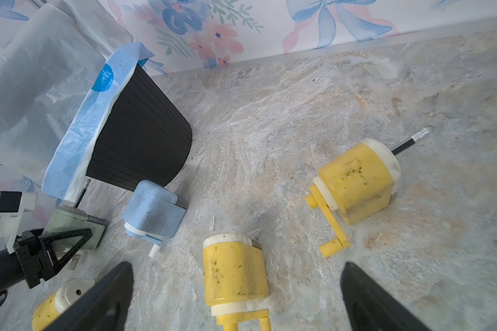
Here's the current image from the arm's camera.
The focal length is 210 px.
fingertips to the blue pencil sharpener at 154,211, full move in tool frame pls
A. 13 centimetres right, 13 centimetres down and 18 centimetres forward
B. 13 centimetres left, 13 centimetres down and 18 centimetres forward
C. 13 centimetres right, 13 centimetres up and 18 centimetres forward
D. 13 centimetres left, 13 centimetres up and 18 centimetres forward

B

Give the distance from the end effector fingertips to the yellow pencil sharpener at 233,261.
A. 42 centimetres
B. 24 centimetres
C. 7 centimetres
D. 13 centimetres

D

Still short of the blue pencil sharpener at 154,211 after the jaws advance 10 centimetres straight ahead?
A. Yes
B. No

A

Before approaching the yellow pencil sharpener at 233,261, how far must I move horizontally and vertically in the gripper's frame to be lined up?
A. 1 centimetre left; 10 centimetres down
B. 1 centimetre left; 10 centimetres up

A

